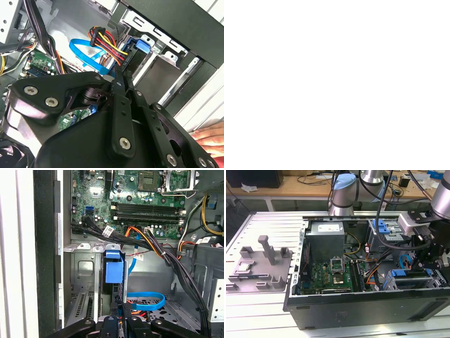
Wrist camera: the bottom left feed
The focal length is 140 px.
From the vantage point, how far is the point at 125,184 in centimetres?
29.0

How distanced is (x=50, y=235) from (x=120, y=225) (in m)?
0.18

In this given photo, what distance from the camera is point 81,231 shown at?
28.8 centimetres

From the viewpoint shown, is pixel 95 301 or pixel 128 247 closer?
pixel 95 301

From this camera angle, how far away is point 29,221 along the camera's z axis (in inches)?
5.43

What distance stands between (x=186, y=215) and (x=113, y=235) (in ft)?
0.64

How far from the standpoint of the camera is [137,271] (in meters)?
0.34

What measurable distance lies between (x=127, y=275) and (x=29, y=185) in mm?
146

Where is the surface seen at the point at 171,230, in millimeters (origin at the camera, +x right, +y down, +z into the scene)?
(136, -58, 312)

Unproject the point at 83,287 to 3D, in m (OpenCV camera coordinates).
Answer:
(-0.066, 0.073, 0.325)

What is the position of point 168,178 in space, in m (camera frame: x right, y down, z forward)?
(0.119, -0.163, 0.288)

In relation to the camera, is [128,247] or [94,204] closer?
[128,247]

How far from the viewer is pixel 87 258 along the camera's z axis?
1.043 feet

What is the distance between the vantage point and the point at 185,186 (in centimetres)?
29.8

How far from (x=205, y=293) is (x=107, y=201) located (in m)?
0.26

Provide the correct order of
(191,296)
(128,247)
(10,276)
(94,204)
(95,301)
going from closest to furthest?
(10,276) < (95,301) < (191,296) < (128,247) < (94,204)

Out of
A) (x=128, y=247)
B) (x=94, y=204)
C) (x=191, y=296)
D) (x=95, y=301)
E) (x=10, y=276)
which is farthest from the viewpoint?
(x=94, y=204)

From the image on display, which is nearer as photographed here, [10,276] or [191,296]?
[10,276]

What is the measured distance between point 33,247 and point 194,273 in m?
0.28

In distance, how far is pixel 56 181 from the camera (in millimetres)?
139

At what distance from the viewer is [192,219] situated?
32.0cm

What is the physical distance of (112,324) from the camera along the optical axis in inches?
3.83

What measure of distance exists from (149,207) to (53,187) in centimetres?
21.2
